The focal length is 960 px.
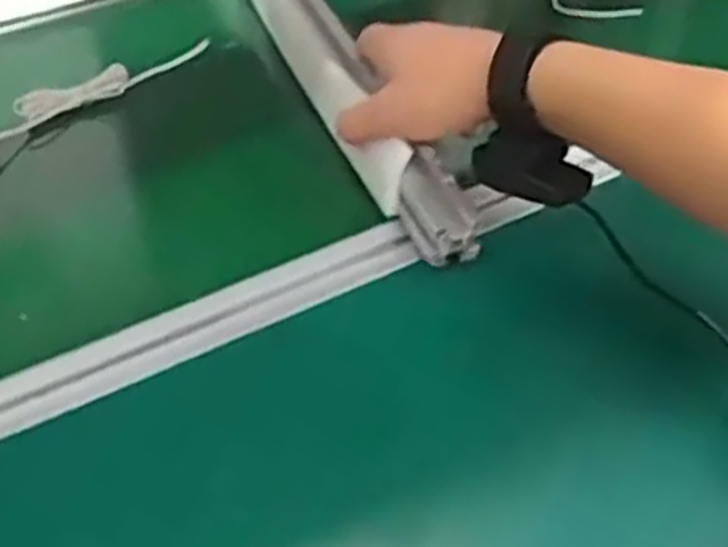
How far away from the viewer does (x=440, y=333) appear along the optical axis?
1.736ft

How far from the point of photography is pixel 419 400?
507mm

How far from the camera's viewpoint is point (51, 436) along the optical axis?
497 mm

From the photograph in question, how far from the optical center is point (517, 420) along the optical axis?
0.501m

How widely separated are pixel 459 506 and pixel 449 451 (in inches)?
1.13

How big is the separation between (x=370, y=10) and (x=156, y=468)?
1497 mm

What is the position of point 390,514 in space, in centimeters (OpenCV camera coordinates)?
(1.4, 12.6, 50.6)

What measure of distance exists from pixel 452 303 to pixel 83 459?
219mm

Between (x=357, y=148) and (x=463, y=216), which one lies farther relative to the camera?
(x=357, y=148)

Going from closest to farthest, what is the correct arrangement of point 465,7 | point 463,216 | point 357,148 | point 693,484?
point 693,484
point 463,216
point 357,148
point 465,7

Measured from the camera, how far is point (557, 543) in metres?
0.493

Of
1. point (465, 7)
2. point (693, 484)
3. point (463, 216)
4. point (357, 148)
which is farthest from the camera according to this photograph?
point (465, 7)

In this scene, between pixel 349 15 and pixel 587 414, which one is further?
pixel 349 15

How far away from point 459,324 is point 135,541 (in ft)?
0.685

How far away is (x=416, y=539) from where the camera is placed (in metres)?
0.503

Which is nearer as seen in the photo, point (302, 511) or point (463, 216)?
point (302, 511)

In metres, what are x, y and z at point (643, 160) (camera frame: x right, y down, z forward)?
(0.148, -0.060, 0.524)

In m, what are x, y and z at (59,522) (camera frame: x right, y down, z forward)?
(-0.158, 0.130, 0.489)

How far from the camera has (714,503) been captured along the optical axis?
1.554ft

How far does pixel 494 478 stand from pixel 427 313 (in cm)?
9.6

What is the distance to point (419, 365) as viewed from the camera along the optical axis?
1.678 feet

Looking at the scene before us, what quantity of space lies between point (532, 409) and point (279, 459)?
134 millimetres

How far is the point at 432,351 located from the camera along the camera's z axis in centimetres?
51.9
